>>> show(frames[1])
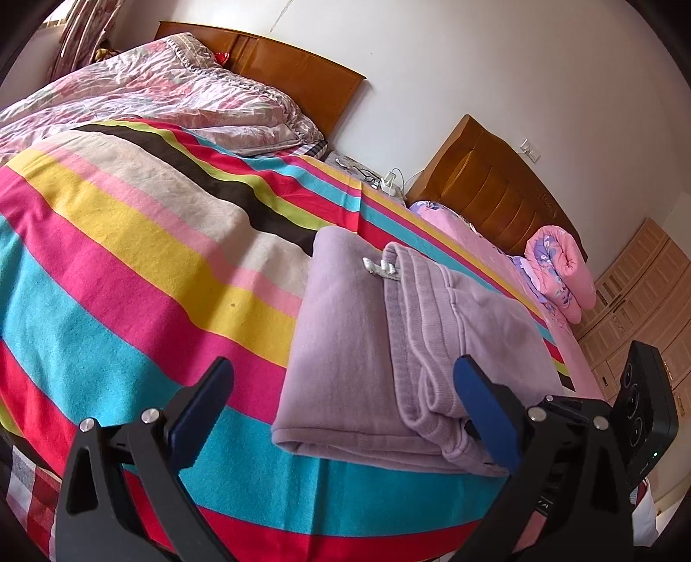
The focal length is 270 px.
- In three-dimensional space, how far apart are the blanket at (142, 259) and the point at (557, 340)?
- ~162.8 cm
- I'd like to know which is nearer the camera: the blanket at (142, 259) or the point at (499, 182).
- The blanket at (142, 259), it seems.
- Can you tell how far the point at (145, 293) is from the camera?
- Approximately 13.9 cm.
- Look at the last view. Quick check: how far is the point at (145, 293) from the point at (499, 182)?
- Best guess: 181.1 cm.
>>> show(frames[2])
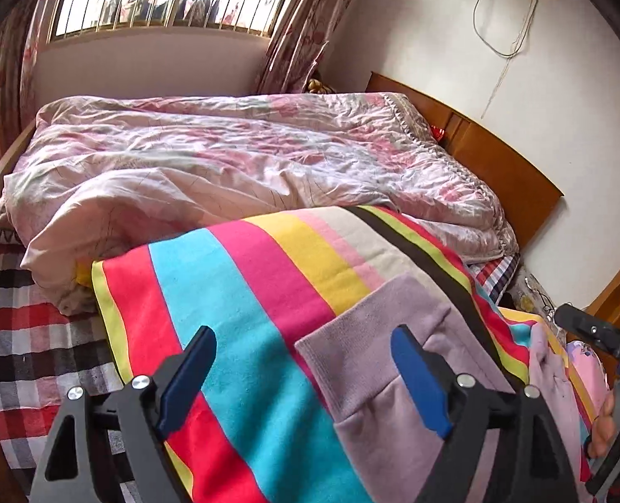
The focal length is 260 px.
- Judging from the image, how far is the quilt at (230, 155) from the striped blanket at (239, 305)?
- Estimated: 45.6 cm.
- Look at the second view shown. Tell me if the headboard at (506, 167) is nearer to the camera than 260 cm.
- yes
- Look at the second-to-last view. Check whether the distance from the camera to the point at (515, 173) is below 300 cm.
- yes
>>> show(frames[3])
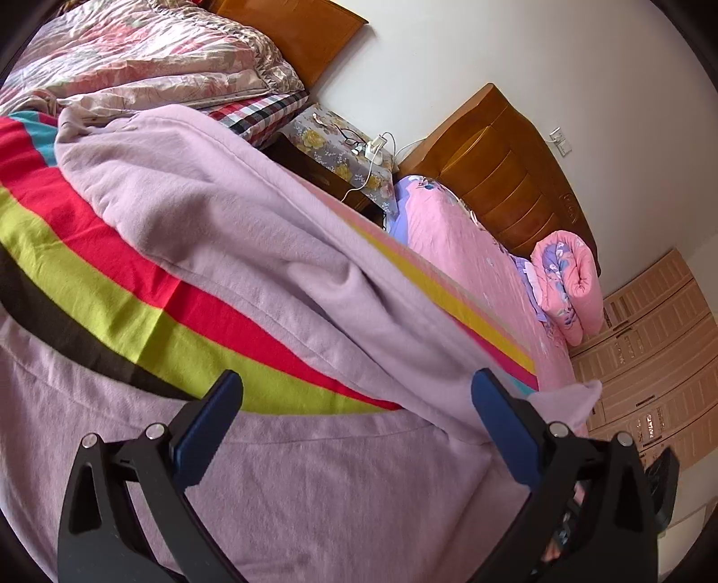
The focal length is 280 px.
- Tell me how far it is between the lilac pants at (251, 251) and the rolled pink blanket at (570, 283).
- Roughly 151.6 cm.
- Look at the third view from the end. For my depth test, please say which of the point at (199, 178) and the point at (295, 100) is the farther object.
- The more distant is the point at (295, 100).
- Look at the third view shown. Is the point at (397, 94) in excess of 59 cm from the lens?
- yes
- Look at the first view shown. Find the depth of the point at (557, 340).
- It's roughly 108.5 cm from the lens.
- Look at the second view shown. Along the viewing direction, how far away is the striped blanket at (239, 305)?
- The depth is 18.1 cm.
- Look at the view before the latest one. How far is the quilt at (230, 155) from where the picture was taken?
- The depth is 53.6 cm.
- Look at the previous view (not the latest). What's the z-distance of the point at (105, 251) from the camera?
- Roughly 31.3 cm from the viewpoint.
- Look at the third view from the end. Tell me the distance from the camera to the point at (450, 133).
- It's about 138.2 cm away.
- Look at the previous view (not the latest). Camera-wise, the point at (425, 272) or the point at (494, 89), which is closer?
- The point at (425, 272) is closer.
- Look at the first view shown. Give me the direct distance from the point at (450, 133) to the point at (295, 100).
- Approximately 96.0 cm.
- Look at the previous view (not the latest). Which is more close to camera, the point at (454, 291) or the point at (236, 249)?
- The point at (236, 249) is nearer.
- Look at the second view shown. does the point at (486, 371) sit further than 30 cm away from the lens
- no
